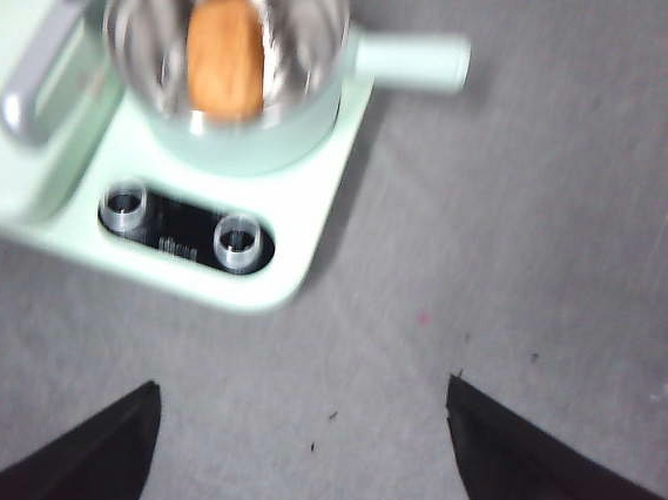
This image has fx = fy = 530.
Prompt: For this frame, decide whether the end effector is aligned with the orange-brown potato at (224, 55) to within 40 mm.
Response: nope

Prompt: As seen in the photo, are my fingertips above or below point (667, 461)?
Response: Above.

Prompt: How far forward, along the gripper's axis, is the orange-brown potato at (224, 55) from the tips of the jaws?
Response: About 25.8 cm.

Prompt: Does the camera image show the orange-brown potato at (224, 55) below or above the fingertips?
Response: Above.

